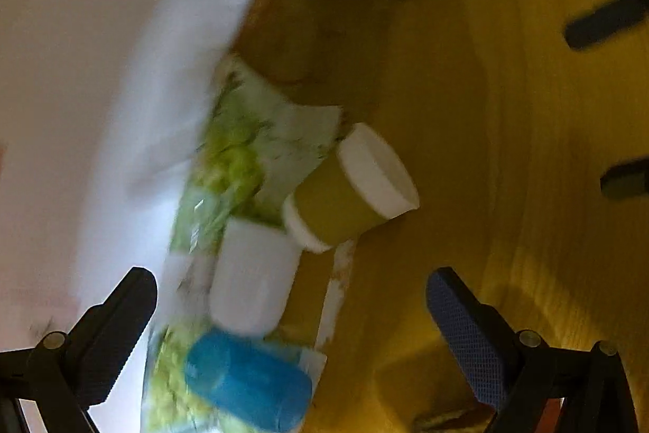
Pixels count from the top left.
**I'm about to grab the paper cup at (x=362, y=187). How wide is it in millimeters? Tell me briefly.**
Just about 62 mm.

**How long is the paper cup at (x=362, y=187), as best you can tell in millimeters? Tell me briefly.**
close to 105 mm

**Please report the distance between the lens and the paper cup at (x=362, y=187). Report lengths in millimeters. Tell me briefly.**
Close to 223 mm.

